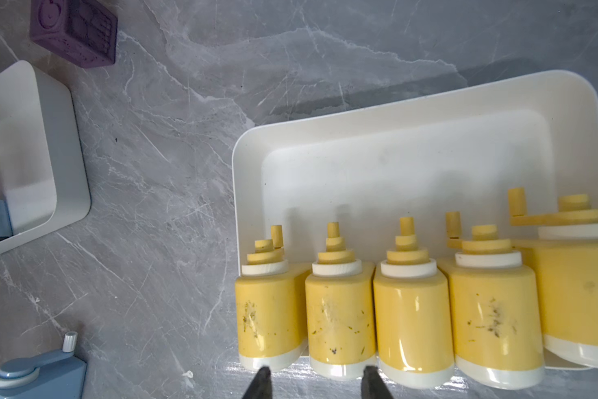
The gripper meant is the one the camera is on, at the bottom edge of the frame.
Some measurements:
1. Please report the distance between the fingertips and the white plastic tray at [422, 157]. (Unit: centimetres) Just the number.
20.3
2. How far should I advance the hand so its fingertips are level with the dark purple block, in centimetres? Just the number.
29.2
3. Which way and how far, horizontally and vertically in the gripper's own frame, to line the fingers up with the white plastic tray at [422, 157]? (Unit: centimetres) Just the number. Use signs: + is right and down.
9.0, -3.0
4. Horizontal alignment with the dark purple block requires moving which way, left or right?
left
